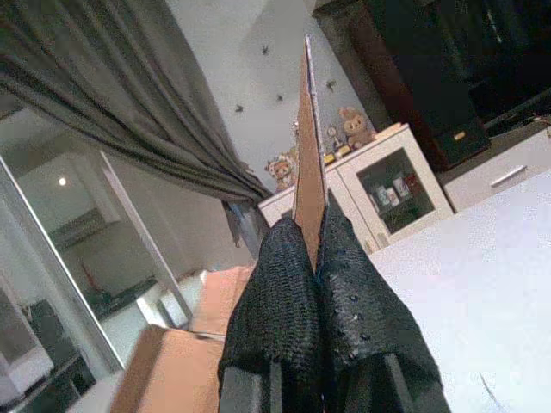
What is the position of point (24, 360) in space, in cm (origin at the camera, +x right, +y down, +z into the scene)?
(-75.0, 46.1, 101.1)

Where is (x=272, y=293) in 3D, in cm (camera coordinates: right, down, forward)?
(-0.1, 1.6, 6.3)

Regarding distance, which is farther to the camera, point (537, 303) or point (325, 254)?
point (537, 303)

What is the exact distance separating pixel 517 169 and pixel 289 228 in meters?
1.481

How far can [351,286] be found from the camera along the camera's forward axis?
6.4 centimetres

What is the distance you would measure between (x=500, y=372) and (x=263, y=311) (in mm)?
305

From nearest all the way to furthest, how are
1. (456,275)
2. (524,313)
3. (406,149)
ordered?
(524,313) < (456,275) < (406,149)

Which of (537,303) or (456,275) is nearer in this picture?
(537,303)

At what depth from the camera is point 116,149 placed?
4.785ft

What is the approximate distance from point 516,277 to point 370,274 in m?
0.426

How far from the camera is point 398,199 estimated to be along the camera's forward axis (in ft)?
4.393

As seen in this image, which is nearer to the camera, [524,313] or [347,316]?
[347,316]

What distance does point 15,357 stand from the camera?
3.256 feet

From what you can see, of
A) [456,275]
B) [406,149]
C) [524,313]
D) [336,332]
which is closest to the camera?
[336,332]

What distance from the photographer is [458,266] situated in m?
0.500

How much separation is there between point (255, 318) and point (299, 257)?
1.6 centimetres

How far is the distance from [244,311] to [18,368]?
4.146 ft

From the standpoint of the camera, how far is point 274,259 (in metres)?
0.071

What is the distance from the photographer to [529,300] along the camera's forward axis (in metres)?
0.349

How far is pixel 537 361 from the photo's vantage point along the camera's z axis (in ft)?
0.883

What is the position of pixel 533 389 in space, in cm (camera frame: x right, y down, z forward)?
(18.2, 13.3, 24.9)

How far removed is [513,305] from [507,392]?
0.125 m

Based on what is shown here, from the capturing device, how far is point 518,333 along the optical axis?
0.312 meters
